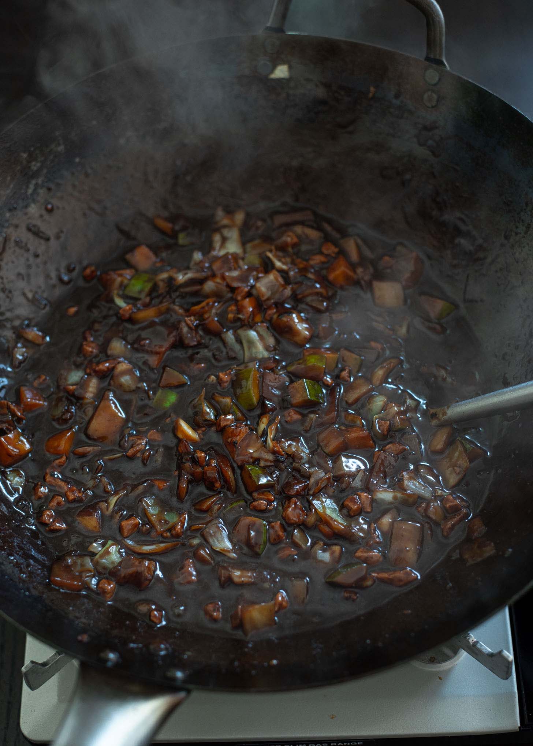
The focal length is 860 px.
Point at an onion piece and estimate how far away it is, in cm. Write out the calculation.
Position in the image: (151, 547)
Edges: (124, 543), (181, 543)
Span in the image = 181 - 124 = 57 px
Physical span ≈ 3.3 cm
Depth = focal length * physical span / span in the image = 860 * 3.3 / 57 = 49.8 cm
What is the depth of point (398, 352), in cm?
56.2
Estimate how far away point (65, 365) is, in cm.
56.7
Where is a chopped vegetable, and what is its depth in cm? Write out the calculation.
Position in the image: (453, 465)
Edges: (446, 488), (460, 440)
Span in the image = sqrt((460 - 446)^2 + (488 - 440)^2) = 50 px
Physical span ≈ 3.0 cm
Depth = focal length * physical span / span in the image = 860 * 3.0 / 50 = 51.6 cm
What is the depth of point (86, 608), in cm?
48.5
